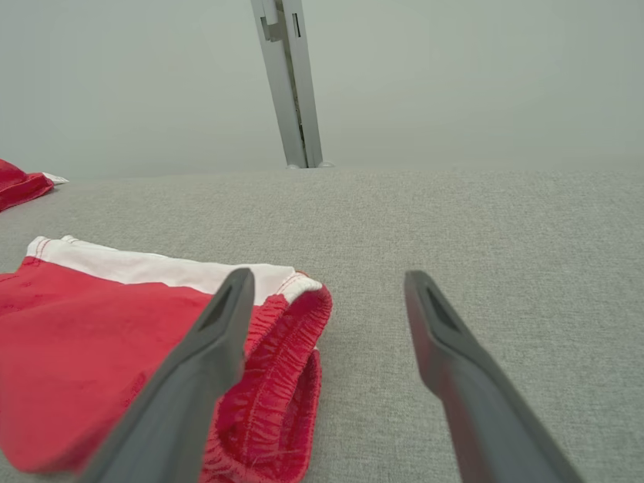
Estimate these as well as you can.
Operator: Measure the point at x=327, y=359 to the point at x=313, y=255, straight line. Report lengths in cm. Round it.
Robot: 10
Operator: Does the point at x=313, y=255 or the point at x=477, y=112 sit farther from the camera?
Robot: point at x=477, y=112
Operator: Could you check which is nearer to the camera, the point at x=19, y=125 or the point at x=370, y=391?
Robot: point at x=370, y=391
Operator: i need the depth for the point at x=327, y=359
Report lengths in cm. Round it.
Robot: 23
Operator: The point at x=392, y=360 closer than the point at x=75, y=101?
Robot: Yes
